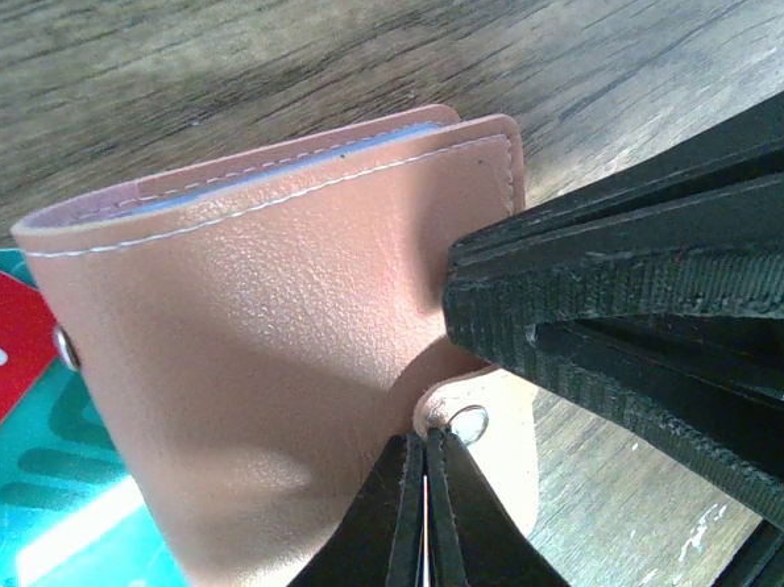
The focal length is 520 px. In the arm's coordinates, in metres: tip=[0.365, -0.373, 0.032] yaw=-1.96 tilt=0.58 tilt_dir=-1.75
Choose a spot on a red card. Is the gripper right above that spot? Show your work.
Red card: pixel (25, 350)
Going straight down, the gripper lands at: (375, 413)
Offset right in the image ≈ -0.056 m
Offset up in the image ≈ 0.031 m
Image right, in the arm's axes = (cos(yaw), sin(yaw)) = (cos(-1.96), sin(-1.96)) = (-0.379, -0.925)
Image up, in the arm's axes = (-sin(yaw), cos(yaw)) = (0.925, -0.379)
Move = offset right × image right + offset up × image up = -0.056 × (-0.379, -0.925) + 0.031 × (0.925, -0.379) = (0.050, 0.040) m
New position = tip + move = (0.365, -0.373) + (0.050, 0.040) = (0.415, -0.333) m
Length of the move = √(0.050² + 0.040²) = 0.064 m
Lined up (within 0.02 m)? 0.064 ≥ 0.02, so no
